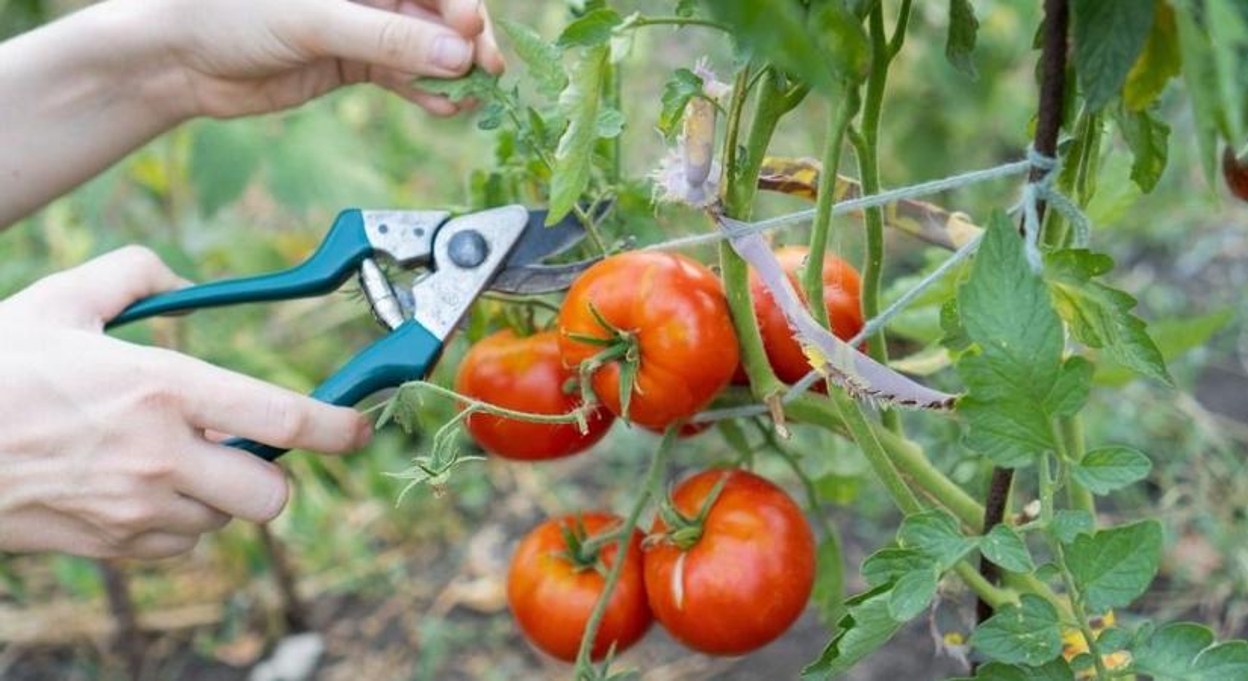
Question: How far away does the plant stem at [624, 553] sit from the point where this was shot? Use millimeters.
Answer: 882

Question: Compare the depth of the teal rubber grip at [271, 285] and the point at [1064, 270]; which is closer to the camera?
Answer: point at [1064, 270]

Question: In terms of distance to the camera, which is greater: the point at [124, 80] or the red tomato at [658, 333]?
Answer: point at [124, 80]

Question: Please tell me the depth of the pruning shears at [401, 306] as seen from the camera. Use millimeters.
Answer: 884

